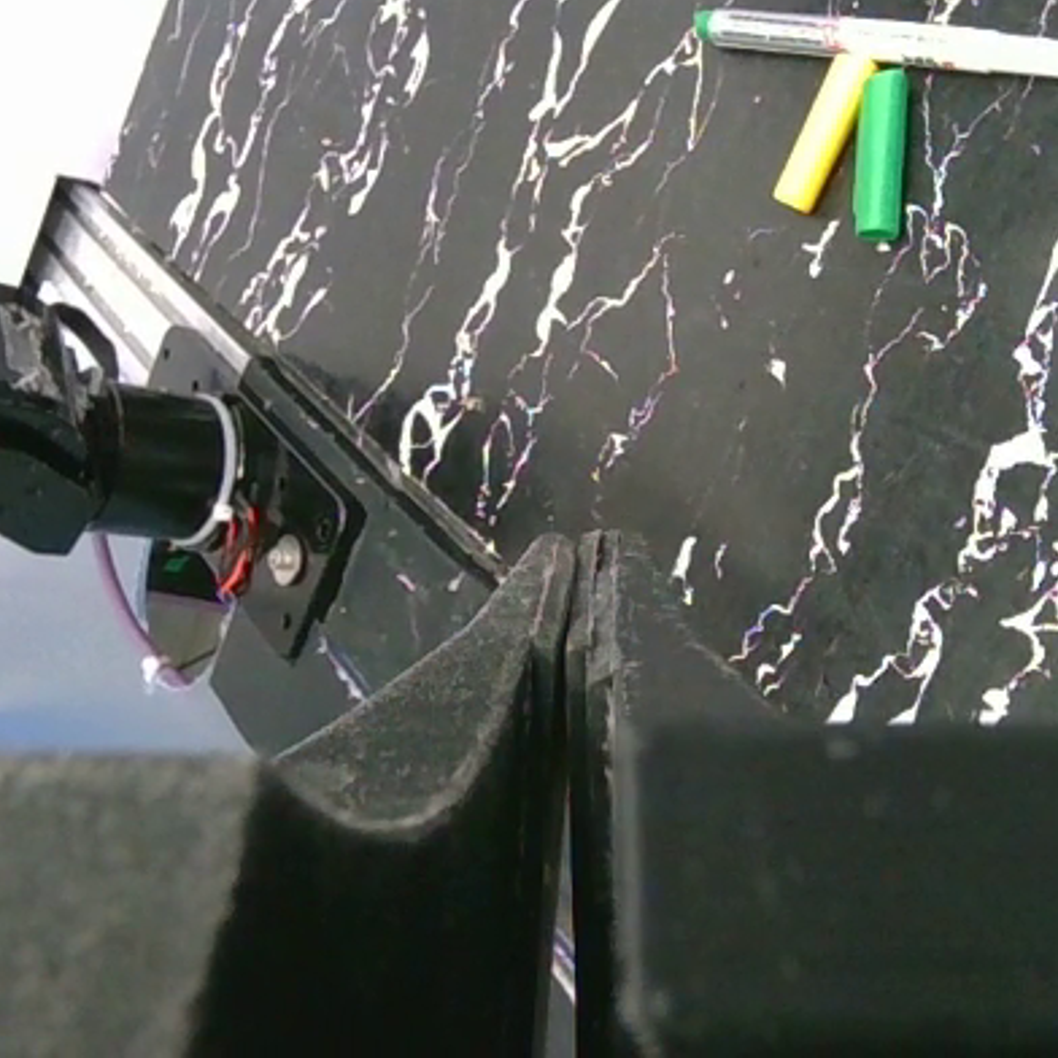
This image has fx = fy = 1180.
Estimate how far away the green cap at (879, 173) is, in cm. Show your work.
True size ≈ 4.4 cm
Edge pixels: (876, 241), (885, 71)
Size in the image = sqrt((885 - 876)^2 + (241 - 71)^2) = 170 px
Distance = focal length * true size / size in the image = 1180 * 4.4 / 170 = 30.5 cm
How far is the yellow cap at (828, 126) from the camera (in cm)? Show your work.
True size ≈ 4.1 cm
Edge pixels: (792, 205), (860, 58)
Size in the image = sqrt((860 - 792)^2 + (205 - 58)^2) = 162 px
Distance = focal length * true size / size in the image = 1180 * 4.1 / 162 = 29.9 cm
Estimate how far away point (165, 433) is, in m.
0.459
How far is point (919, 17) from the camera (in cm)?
30.3
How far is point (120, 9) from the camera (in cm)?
67.3
